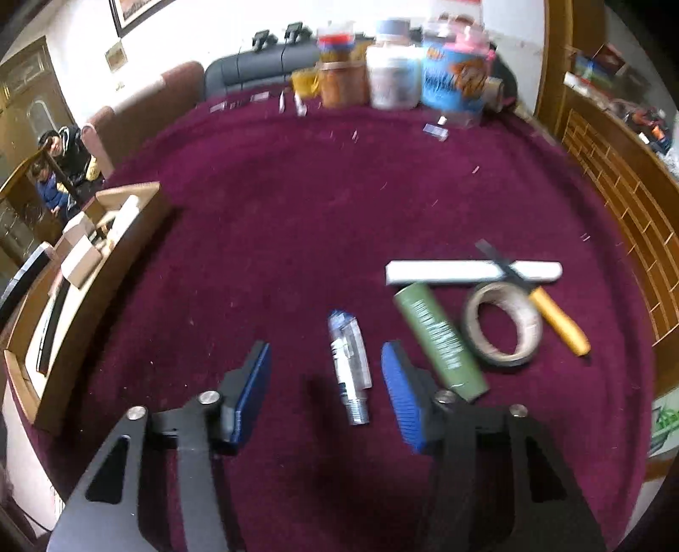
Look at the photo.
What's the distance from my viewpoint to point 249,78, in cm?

113.9cm

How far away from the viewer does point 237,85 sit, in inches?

46.6in

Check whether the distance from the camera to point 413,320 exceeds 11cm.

Yes

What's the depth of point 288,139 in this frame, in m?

0.314m

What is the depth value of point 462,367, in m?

0.119m

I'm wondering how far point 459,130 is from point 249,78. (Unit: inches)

55.9in

